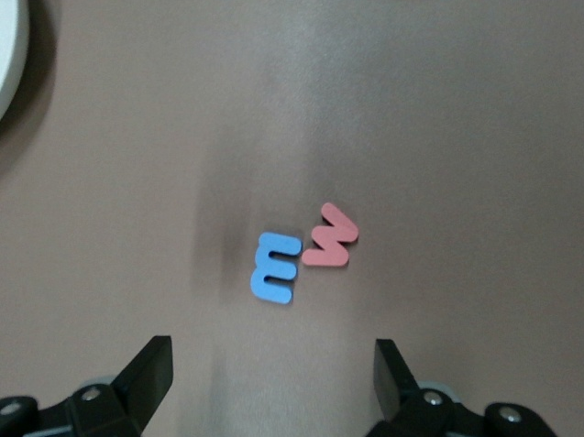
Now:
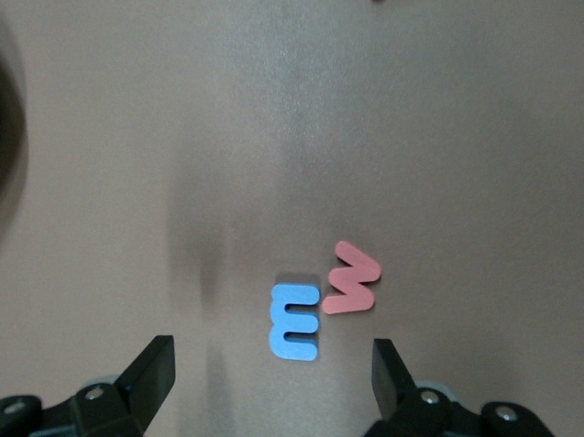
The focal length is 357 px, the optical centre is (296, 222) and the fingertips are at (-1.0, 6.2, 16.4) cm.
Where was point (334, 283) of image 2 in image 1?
[315, 239]
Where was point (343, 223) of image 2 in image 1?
[332, 187]
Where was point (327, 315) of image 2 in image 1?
[305, 266]
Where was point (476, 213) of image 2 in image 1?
[450, 197]
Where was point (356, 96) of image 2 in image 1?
[361, 77]
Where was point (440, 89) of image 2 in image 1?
[437, 82]
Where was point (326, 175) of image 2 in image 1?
[324, 143]
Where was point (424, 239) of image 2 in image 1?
[400, 213]
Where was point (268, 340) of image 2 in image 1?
[249, 281]
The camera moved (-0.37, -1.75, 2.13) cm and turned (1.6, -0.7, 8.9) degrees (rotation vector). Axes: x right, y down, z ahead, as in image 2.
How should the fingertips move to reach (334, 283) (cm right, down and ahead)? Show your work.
Same point in image 1: (315, 239)
Lens distortion: small
With the camera's turn undone = (315, 239) rotated by (-1.6, 0.7, -8.9) degrees = (323, 245)
Shift in y = 245 − 283 = -38 px
Pixels from centre = 245 − 222 = 23 px
Depth = (focal length × move down − pixels from centre × move ahead) / shift = (357 × (-1.75) − 23 × 2.13) / (-38) = (-624.75 − 48.99) / (-38) = -673.74 / (-38) = 17.7 cm
Right of the camera = (x − centre x) × depth / focal length = (334 − 296) × 17.7 / 357 = 1.9 cm
Down from the camera = (y − centre y) × depth / focal length = (283 − 222) × 17.7 / 357 = 3.0 cm
From the fingertips = (right, down, depth) − fingertips = (1.9, 3.0, 17.7) − (-1.0, 6.2, 16.4) = (2.9, -3.2, 1.3) cm
Between the fingers? no
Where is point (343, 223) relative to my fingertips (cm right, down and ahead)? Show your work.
Same point in image 1: (332, 187)
Lens distortion: small
With the camera's turn undone = (332, 187) rotated by (-1.6, 0.7, -8.9) degrees = (331, 191)
Shift in y = 191 − 223 = -32 px
Pixels from centre = 191 − 222 = -31 px
Depth = (focal length × move down − pixels from centre × move ahead) / shift = (357 × (-1.75) − (-31) × 2.13) / (-32) = (-624.75 − (-66.03)) / (-32) = -558.72 / (-32) = 17.5 cm
Right of the camera = (x − centre x) × depth / focal length = (343 − 296) × 17.5 / 357 = 2.3 cm
Down from the camera = (y − centre y) × depth / focal length = (223 − 222) × 17.5 / 357 = 0.0 cm
From the fingertips = (right, down, depth) − fingertips = (2.3, 0.0, 17.5) − (-1.0, 6.2, 16.4) = (3.3, -6.2, 1.1) cm
Between the fingers? no
